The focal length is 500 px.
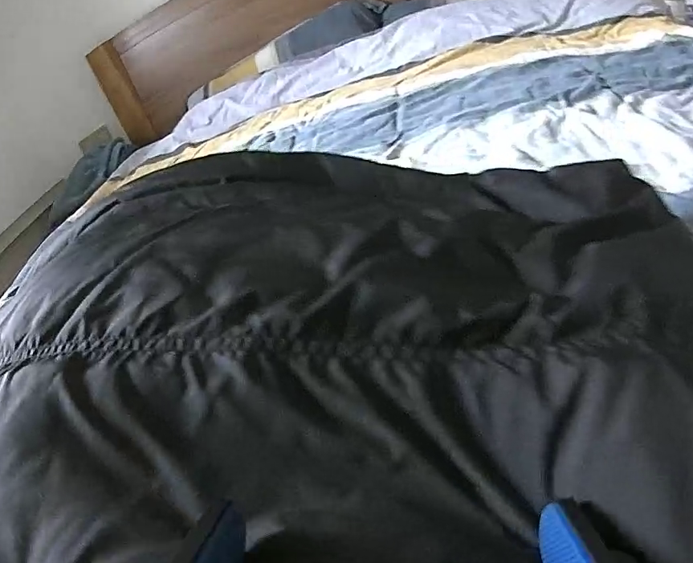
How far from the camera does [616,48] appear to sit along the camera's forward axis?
30.77 inches

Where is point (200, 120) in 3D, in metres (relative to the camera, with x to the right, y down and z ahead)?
(-0.424, -0.479, 1.342)

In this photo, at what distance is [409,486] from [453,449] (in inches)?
0.63

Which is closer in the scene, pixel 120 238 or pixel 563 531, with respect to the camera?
pixel 563 531

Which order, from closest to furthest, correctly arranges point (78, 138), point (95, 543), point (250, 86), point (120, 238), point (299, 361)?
1. point (95, 543)
2. point (299, 361)
3. point (120, 238)
4. point (250, 86)
5. point (78, 138)

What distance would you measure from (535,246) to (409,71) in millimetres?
1009

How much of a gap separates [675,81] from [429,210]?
633 millimetres

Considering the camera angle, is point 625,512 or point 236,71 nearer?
point 625,512

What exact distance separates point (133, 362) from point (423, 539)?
113 millimetres

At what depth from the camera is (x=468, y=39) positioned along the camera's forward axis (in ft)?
3.533

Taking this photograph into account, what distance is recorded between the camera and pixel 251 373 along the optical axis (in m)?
0.150

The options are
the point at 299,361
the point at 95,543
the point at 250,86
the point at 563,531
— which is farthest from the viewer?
the point at 250,86

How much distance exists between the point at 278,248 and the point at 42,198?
2.022 meters

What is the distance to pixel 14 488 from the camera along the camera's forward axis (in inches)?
4.96

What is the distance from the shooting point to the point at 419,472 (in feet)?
0.402

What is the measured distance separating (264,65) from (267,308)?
1.463 m

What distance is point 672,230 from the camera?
0.184 metres

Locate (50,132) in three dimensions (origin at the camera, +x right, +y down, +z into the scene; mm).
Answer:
(-1235, -678, 1740)

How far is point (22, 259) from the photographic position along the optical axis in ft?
5.269

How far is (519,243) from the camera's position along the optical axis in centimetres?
19.0

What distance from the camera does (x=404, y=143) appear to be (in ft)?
2.102

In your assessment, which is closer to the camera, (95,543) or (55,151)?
(95,543)

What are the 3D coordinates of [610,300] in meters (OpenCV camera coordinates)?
(0.088, 0.004, 0.149)
